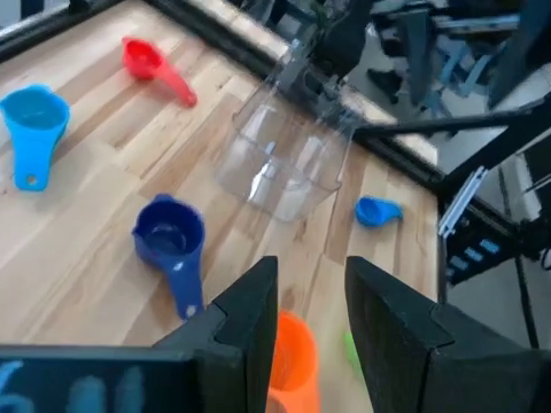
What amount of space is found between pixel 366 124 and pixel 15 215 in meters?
0.612

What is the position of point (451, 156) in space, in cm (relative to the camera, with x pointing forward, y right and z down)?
(85.7, 41.1, -11.6)

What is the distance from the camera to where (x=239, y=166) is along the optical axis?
503 millimetres

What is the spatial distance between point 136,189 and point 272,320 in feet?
1.403

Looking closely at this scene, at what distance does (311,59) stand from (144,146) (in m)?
0.341

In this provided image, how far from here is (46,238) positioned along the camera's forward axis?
39.3 centimetres

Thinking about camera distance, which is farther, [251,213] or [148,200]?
[251,213]

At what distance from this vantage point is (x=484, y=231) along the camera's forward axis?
0.821 meters

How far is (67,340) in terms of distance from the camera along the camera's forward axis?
35.2 cm

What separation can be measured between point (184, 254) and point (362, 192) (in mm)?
374

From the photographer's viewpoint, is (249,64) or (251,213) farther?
(249,64)

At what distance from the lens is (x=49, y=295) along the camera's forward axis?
0.366 meters

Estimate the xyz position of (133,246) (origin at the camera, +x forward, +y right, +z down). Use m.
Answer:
(0.432, -0.164, 0.046)

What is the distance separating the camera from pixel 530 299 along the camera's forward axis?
2.320 m

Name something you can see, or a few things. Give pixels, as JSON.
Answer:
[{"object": "clear basket", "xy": [286, 172]}]

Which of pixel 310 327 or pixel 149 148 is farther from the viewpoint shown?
pixel 149 148

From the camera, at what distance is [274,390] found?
1.196 ft

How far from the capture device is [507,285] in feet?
7.522
